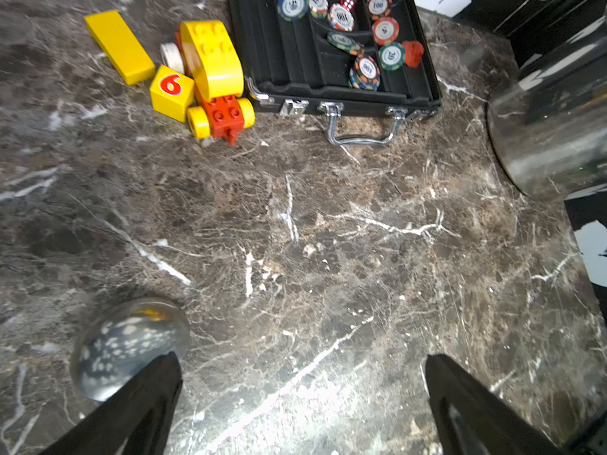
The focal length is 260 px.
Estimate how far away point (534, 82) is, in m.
0.448
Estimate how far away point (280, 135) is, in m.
0.298
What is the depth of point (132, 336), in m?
0.181
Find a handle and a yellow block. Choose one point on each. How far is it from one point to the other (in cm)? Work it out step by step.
Handle: pixel (331, 108), depth ≈ 29.4 cm
Yellow block: pixel (116, 40), depth ≈ 23.2 cm
Gap across the image ≈ 20.6 cm
Depth gap = 29.4 - 23.2 = 6.2 cm
Distance = sqrt(gap across the image^2 + depth gap^2) = sqrt(20.6^2 + 6.2^2) = 21.5 cm
